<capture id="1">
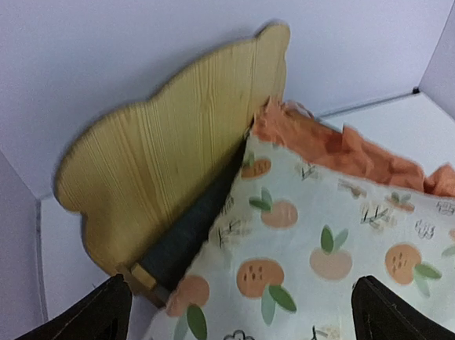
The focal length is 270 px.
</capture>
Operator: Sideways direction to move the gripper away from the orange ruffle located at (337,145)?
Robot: left
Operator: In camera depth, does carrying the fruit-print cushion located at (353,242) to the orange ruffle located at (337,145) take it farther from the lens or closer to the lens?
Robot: farther
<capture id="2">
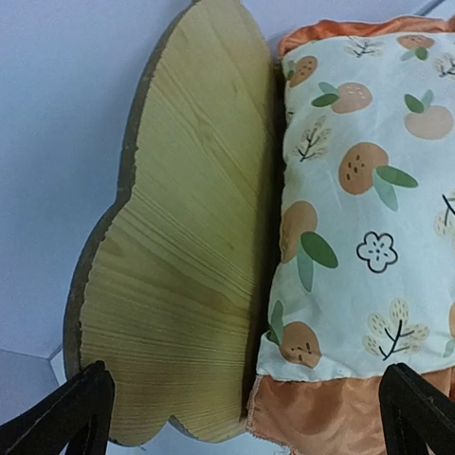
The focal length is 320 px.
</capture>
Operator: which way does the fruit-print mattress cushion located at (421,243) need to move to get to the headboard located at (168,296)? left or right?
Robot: left
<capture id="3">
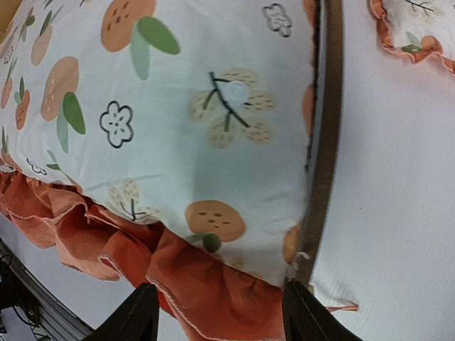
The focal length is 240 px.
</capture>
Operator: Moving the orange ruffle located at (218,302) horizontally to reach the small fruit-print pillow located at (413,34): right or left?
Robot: right
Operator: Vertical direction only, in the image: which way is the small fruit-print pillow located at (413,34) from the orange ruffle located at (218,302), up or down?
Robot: up
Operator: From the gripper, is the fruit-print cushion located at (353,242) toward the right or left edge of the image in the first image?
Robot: right
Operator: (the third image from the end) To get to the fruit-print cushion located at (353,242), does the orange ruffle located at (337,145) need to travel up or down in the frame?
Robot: down
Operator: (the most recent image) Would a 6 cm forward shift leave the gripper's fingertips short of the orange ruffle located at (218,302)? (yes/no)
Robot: no
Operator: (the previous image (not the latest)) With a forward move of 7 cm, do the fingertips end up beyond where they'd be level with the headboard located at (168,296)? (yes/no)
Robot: yes
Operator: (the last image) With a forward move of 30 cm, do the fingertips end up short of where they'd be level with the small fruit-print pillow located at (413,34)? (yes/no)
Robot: no
